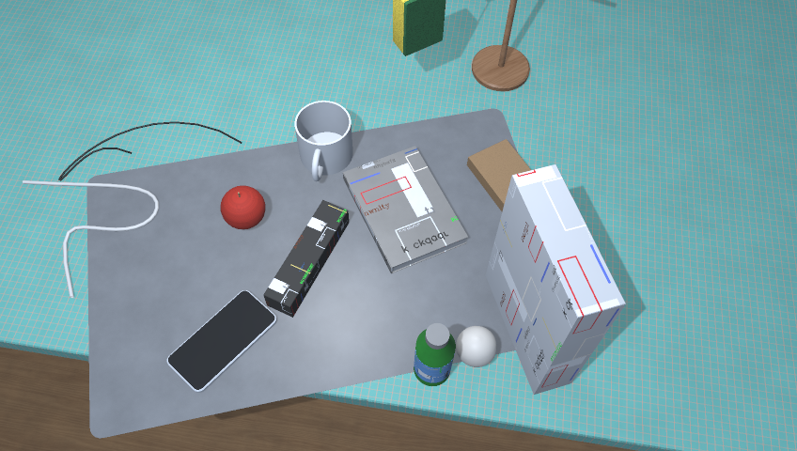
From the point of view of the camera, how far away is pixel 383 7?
138.2 cm

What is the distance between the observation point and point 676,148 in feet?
4.014

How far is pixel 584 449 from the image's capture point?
1581 mm

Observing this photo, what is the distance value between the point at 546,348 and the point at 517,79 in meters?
0.555

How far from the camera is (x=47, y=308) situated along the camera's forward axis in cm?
106.1

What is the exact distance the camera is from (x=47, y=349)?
103.4 cm

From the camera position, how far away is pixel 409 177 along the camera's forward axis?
1162mm

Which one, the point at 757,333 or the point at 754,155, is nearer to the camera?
the point at 757,333

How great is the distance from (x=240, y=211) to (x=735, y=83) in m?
0.892

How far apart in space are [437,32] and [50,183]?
25.88 inches

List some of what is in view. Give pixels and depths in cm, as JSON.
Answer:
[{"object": "box", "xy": [496, 169], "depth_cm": 116.6}, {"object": "book", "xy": [404, 209], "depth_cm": 113.2}]

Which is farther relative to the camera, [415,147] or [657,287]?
[415,147]

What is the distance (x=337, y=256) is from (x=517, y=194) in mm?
348

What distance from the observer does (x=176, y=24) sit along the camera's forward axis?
1.351 meters

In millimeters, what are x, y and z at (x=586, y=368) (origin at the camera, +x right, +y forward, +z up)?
(265, 1027, -201)

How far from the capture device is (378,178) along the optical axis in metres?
1.160

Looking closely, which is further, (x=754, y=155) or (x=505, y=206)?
(x=754, y=155)

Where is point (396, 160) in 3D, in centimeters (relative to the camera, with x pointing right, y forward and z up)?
(-0.4, 117.8, 10.5)
